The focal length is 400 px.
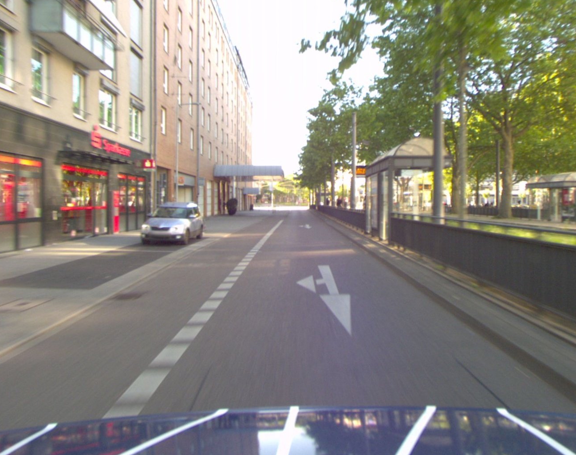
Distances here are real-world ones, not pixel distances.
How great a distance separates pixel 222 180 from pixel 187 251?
3425 cm

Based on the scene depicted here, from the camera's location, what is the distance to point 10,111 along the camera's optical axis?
11718 mm

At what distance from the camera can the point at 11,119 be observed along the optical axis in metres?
11.8

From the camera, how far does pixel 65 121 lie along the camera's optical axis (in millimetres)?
14643

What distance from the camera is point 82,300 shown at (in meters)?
7.26

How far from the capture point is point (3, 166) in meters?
12.7

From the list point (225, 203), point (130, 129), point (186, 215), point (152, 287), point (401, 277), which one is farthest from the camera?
point (225, 203)

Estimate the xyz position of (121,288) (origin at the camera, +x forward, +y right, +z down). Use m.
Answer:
(8.36, -3.36, 1.21)

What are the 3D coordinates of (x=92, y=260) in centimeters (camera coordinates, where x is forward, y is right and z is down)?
(1175, -560, 91)

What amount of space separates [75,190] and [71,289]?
889 centimetres

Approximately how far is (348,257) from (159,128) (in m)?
18.1

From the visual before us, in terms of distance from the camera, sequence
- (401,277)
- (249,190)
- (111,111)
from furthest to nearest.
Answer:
(249,190)
(111,111)
(401,277)

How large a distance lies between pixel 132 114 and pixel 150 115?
229cm

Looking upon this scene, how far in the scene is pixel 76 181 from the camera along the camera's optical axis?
15.7 metres

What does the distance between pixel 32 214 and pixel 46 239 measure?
939 millimetres

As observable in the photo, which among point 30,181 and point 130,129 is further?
point 130,129

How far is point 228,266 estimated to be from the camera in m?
10.8

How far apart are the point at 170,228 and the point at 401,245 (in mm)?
8117

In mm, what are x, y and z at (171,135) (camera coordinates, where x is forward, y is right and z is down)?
(27203, -7890, -6312)

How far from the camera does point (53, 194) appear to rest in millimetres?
14089

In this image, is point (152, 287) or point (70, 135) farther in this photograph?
point (70, 135)

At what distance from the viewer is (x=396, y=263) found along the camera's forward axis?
30.0 feet

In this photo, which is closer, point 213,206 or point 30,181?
point 30,181
